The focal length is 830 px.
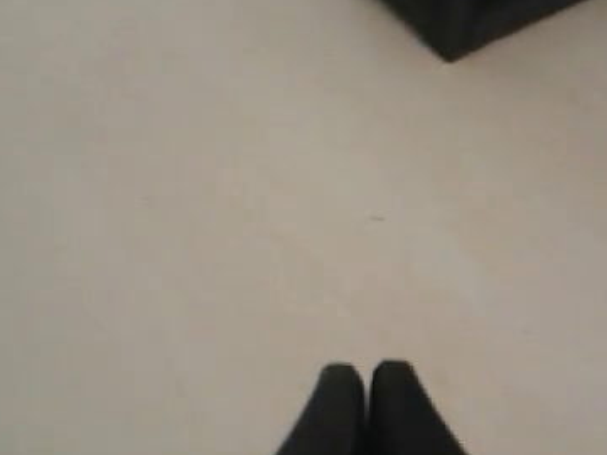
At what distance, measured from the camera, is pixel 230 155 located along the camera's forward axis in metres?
0.423

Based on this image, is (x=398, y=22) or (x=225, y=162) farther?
(x=398, y=22)

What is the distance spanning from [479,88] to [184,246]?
0.614 feet

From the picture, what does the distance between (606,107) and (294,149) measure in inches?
6.81

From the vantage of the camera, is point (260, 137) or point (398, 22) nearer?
point (260, 137)

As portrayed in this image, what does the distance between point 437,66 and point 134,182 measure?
181mm

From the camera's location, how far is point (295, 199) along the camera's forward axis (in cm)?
40.3

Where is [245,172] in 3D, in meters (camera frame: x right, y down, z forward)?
(-0.029, -0.027, 0.415)

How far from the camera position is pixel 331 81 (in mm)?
459

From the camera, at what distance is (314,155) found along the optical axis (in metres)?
0.422

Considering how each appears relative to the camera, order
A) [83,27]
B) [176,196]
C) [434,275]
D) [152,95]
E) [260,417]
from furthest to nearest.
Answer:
[83,27] → [152,95] → [176,196] → [434,275] → [260,417]

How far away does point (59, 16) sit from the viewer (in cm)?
49.6

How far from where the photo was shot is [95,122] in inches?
17.30

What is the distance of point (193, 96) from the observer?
0.452 m

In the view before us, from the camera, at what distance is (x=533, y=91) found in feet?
1.480

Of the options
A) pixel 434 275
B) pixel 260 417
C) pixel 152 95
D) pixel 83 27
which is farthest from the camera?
pixel 83 27

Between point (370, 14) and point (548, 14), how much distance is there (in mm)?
108

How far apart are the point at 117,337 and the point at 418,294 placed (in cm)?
12.9

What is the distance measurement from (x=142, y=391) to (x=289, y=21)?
24.8cm

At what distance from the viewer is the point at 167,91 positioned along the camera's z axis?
0.454m

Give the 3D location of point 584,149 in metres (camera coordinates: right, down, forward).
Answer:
(0.146, -0.041, 0.422)

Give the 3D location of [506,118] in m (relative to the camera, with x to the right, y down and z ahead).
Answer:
(0.109, -0.058, 0.438)

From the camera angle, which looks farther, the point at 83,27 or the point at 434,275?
the point at 83,27
